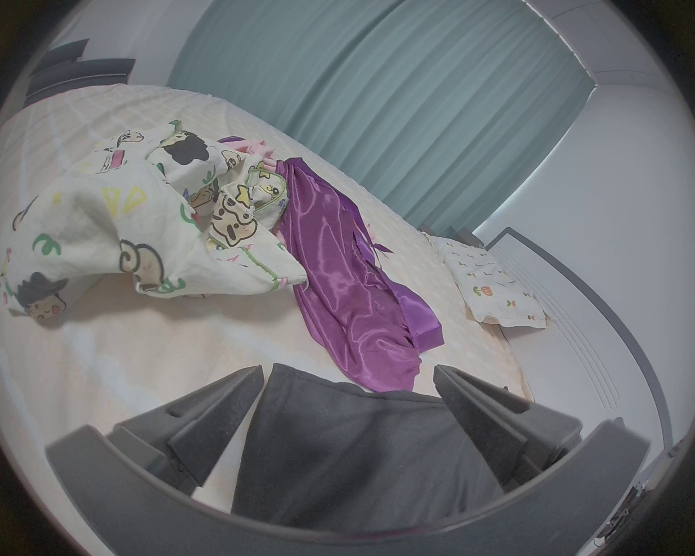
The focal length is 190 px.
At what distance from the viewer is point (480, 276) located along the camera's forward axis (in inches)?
26.69

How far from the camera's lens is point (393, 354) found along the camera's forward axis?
171 millimetres

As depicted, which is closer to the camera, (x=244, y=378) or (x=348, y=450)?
(x=244, y=378)

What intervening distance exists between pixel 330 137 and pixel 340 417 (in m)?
1.480

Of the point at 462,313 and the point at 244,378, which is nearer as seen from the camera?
the point at 244,378

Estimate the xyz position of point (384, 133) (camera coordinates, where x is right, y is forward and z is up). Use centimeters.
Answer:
(25.4, 107.2, 98.3)

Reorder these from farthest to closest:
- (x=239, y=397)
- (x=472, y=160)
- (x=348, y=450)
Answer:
1. (x=472, y=160)
2. (x=348, y=450)
3. (x=239, y=397)

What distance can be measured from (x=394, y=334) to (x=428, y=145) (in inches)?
55.85

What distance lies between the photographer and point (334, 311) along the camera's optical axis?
0.573 ft

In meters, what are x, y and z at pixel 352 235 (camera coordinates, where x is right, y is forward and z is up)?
(0.007, 0.250, 0.058)

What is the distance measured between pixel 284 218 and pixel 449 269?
2.488 ft

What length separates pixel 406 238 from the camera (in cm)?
71.3

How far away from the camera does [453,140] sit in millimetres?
1017

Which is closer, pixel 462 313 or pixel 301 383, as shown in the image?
pixel 301 383

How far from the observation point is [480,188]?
117.7cm

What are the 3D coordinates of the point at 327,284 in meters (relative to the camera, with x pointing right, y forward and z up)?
(-0.019, 0.184, -0.006)

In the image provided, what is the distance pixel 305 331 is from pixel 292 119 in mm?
1513

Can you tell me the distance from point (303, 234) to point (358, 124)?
132.2 cm

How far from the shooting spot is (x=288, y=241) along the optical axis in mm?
199

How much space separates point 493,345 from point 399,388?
61.5 centimetres

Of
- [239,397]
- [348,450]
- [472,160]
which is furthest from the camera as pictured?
[472,160]

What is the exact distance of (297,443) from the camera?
9.1cm

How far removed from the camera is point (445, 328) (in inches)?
14.04
